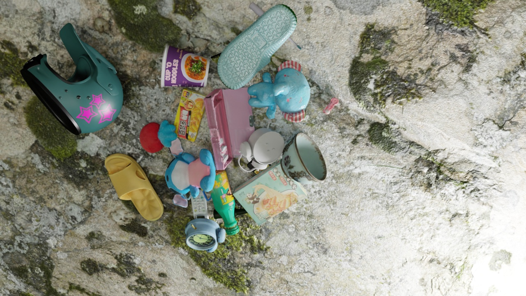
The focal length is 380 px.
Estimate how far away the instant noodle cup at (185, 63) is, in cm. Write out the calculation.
Opposite edges: (161, 66), (209, 66)
Actual size ≈ 13.4 cm
Size in the image = 209 − 161 = 48 px
Depth = focal length × actual size / size in the image = 380 × 13.4 / 48 = 106.1 cm
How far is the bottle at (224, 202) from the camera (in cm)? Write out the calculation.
Opposite edges: (217, 170), (229, 235)
Actual size ≈ 21.0 cm
Size in the image = √((229 − 217)² + (235 − 170)²) = 66 px
Depth = focal length × actual size / size in the image = 380 × 21.0 / 66 = 120.9 cm
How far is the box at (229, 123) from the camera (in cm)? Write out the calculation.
Opposite edges: (212, 91), (225, 168)
Actual size ≈ 23.3 cm
Size in the image = √((225 − 212)² + (168 − 91)²) = 78 px
Depth = focal length × actual size / size in the image = 380 × 23.3 / 78 = 113.5 cm
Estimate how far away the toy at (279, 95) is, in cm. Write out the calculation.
Opposite edges: (247, 91), (310, 91)
Actual size ≈ 17.9 cm
Size in the image = 310 − 247 = 63 px
Depth = focal length × actual size / size in the image = 380 × 17.9 / 63 = 108.0 cm
